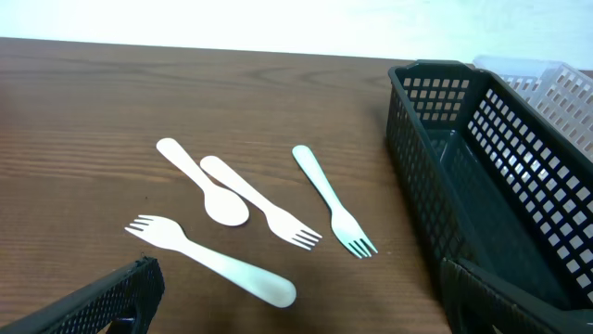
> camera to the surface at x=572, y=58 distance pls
Approx. 24.4 inches.
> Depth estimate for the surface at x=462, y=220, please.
Approx. 7.5 inches.
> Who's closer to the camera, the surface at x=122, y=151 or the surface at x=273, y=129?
The surface at x=122, y=151.
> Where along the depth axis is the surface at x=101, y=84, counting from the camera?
Approx. 17.2 inches.
